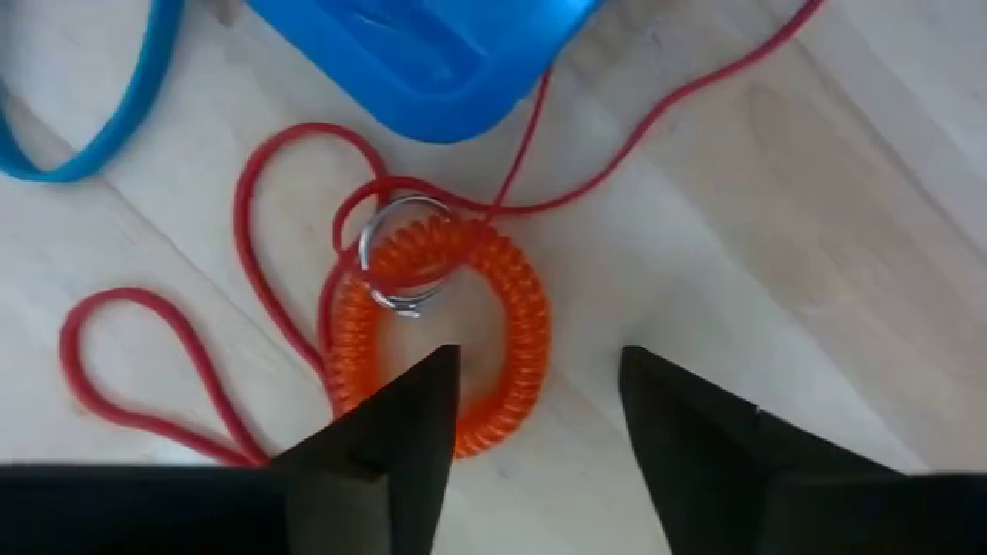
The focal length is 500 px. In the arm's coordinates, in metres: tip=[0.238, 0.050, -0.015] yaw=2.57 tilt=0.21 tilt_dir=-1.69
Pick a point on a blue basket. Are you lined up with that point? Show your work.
Blue basket: at (437, 60)
Where the gripper would land: (542, 364)
Offset right in the picture ≈ -0.011 m
Offset up in the picture ≈ 0.049 m
Picture right, in the arm's axes = (cos(yaw), sin(yaw)) = (cos(2.57), sin(2.57)) = (-0.841, 0.541)
Picture up, in the arm's axes = (-sin(yaw), cos(yaw)) = (-0.541, -0.841)
Move = offset right × picture right + offset up × picture up = -0.011 × (-0.841, 0.541) + 0.049 × (-0.541, -0.841) = (-0.017, -0.047) m
New position = tip + move = (0.238, 0.050) + (-0.017, -0.047) = (0.221, 0.003) m
Distance to move = √((-0.017)² + (-0.047)²) = 0.050 m
Lined up (within 0.02 m)? 0.050 ≥ 0.02, so no
